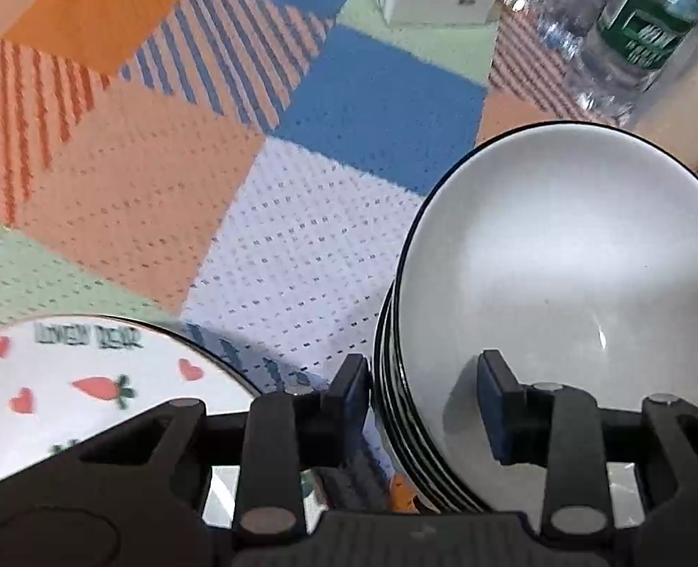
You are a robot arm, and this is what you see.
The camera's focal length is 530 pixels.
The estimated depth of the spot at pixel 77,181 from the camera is 27.7 cm.
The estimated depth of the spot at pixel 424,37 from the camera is 37.9 cm.
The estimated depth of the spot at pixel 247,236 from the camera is 28.4 cm.
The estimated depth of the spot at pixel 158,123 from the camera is 30.4 cm.
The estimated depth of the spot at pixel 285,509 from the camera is 6.8 cm.
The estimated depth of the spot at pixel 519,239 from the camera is 16.8 cm.
